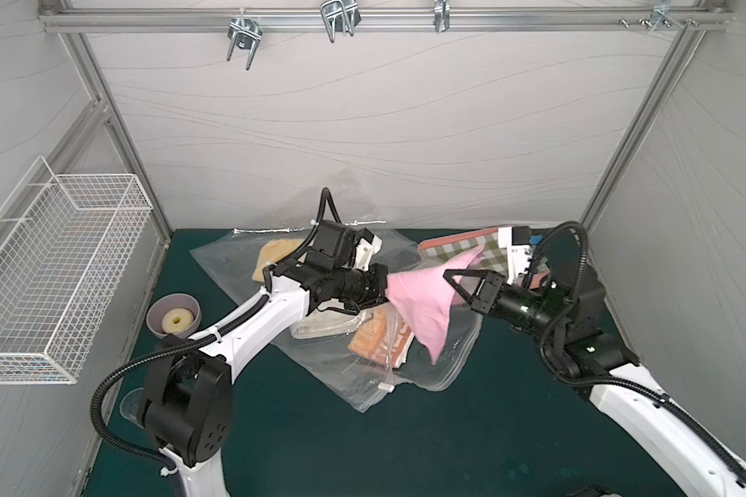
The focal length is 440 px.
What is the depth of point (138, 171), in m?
1.077
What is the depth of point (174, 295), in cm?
101.5
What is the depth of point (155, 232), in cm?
123.4
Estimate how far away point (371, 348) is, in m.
0.971
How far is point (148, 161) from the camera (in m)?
1.087
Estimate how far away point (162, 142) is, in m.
1.045
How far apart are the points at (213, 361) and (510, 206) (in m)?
0.968
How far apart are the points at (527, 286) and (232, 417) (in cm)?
46.0
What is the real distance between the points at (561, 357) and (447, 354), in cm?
39.2
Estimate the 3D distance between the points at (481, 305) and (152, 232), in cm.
97.1
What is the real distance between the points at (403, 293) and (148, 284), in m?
0.771
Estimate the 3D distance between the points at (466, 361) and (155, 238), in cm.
91.0
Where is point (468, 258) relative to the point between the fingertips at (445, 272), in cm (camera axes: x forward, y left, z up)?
-0.7, -3.5, 2.4
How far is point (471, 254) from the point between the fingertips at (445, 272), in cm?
5.0
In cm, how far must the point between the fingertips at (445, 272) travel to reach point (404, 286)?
7.3
